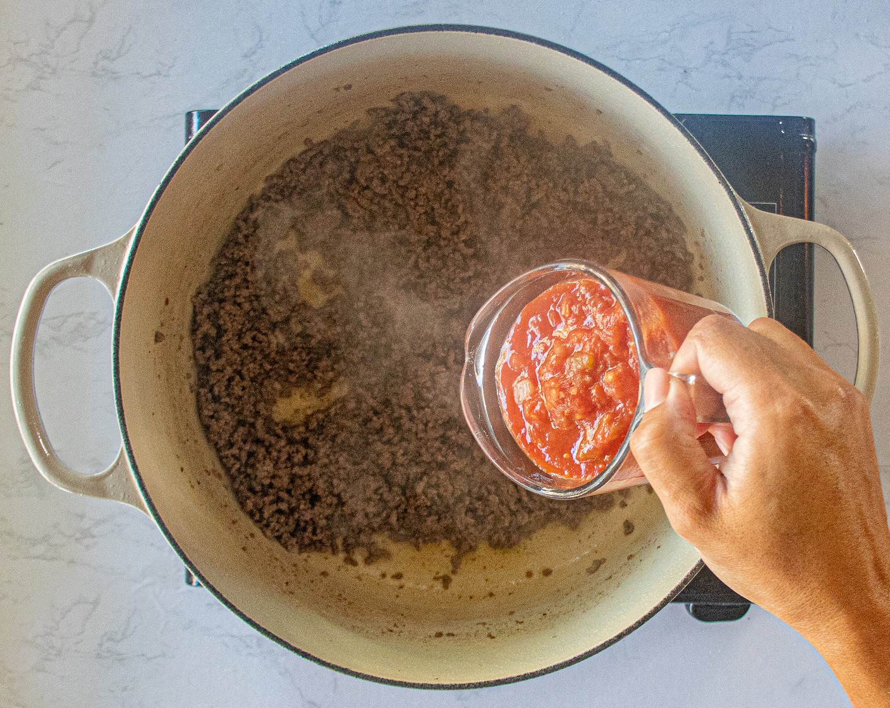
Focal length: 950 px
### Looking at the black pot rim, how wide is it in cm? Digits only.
27.9

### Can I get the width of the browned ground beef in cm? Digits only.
22.9

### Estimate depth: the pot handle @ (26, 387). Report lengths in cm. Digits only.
40.4

